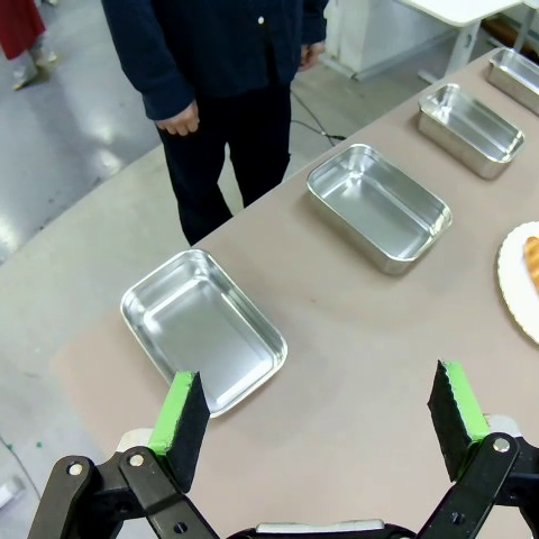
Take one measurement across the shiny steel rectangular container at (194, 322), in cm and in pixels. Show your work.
Physical size: about 13.2 cm
Edges: (157, 368), (245, 295)
Size in pixels = sqrt((245 - 157)^2 + (368 - 295)^2) = 114 px
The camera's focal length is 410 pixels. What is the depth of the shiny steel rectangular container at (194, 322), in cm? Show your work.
Depth = focal length * physical size / size in pixels = 410 * 13.2 / 114 = 47.5 cm
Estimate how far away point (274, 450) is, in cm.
42.9
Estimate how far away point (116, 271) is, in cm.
156.4
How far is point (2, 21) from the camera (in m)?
1.606
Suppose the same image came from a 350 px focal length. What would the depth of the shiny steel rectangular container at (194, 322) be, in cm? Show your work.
Depth = focal length * physical size / size in pixels = 350 * 13.2 / 114 = 40.5 cm
